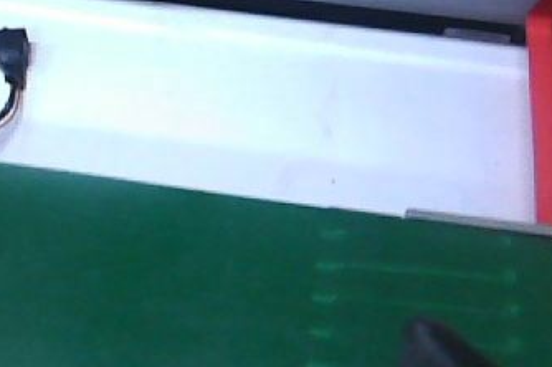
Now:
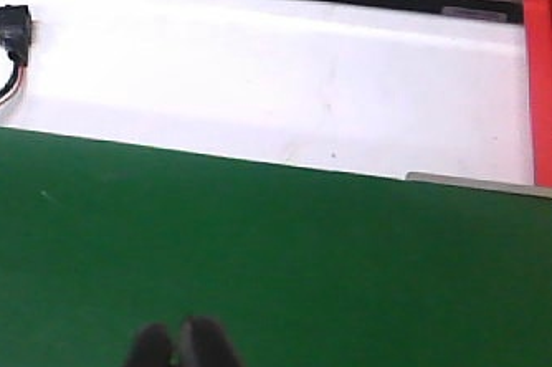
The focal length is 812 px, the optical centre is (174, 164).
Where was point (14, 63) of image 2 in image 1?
[11, 87]
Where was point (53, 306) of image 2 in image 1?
[51, 350]
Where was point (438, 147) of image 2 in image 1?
[439, 175]
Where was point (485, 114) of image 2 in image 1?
[486, 141]
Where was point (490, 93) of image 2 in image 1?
[491, 118]
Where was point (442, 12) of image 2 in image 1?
[443, 33]
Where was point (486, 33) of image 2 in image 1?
[489, 56]
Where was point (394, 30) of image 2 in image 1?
[394, 53]
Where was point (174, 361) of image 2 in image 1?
on the gripper
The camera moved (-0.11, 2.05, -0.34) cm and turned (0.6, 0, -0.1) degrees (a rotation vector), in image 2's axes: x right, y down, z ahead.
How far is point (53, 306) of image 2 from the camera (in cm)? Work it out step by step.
Same point in image 1: (51, 350)
Lens distortion: small
With the camera's turn undone = (51, 350) rotated by (-0.6, 0, 0.1) degrees = (50, 359)
Shift in y = 359 − 306 = 53 px
Pixels from centre = 359 − 164 = 195 px
Depth = (focal length × move down − pixels from centre × move ahead) ÷ shift = (812 × 2.05 − 195 × (-0.34)) ÷ 53 = (1664.6 − (-66.3)) ÷ 53 = 1730.9 ÷ 53 = 32.7 cm
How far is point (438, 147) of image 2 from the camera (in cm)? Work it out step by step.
Same point in image 1: (439, 175)
Lens distortion: small
With the camera's turn undone = (439, 175) rotated by (-0.6, 0, 0.1) degrees = (439, 184)
Shift in y = 184 − 147 = 37 px
Pixels from centre = 184 − 164 = 20 px
Depth = (focal length × move down − pixels from centre × move ahead) ÷ shift = (812 × 2.05 − 20 × (-0.34)) ÷ 37 = (1664.6 − (-6.8)) ÷ 37 = 1671.4 ÷ 37 = 45.2 cm
